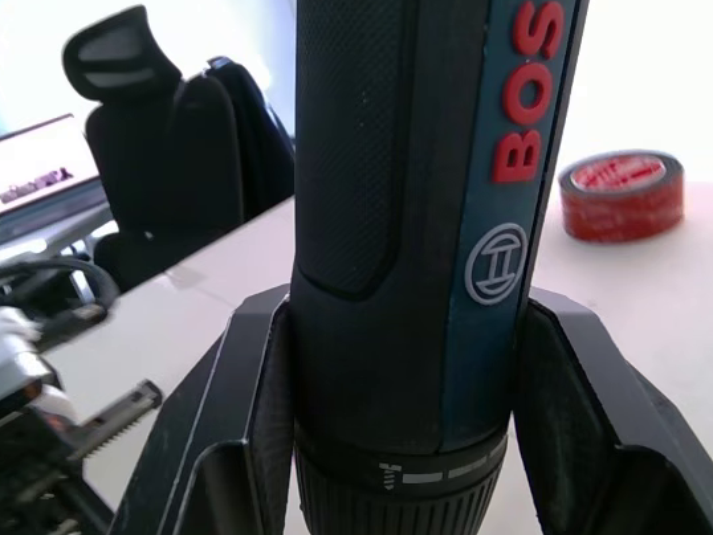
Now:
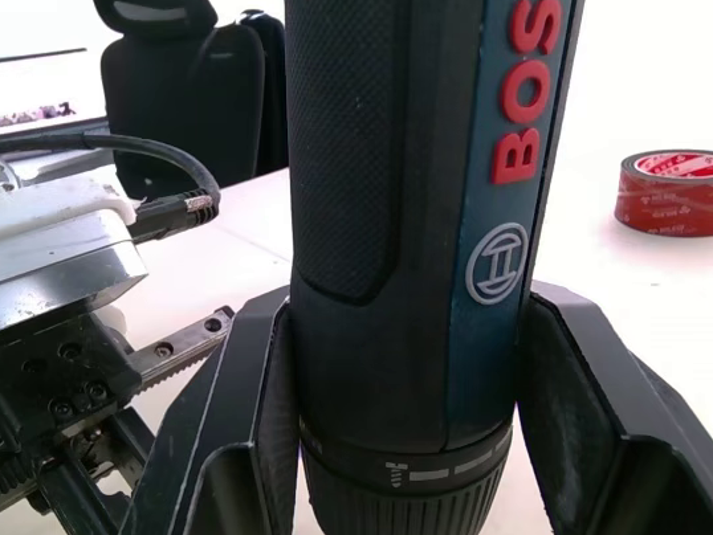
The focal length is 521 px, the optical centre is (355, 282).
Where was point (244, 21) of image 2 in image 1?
[209, 72]
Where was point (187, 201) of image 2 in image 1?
moved
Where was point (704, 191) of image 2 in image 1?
[634, 201]
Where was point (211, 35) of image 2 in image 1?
[180, 88]
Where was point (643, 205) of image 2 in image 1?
[582, 219]
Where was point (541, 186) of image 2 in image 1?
on the gripper
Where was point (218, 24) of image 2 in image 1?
[184, 77]
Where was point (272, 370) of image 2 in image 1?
on the gripper
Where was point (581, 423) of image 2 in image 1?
on the gripper
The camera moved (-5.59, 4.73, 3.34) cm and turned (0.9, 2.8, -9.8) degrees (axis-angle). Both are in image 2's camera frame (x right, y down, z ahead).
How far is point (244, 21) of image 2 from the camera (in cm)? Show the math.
Same point in image 1: (209, 72)
Lens distortion: small
Without the rotation = (209, 72) rotated by (-0.9, -2.8, 9.8) degrees = (220, 55)
Disparity in y = 55 − 21 = 34 px
Pixels from centre = 55 − 282 = -227 px
Depth = (focal length × move down − pixels from centre × move ahead) / disparity = (521 × 4.73 − (-227) × 3.34) / 34 = (2464.33 − (-758.18)) / 34 = 3222.51 / 34 = 94.8 cm
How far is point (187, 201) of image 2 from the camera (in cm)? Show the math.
Same point in image 1: it moved, so can't triangulate
Depth ≈ 15.7 cm
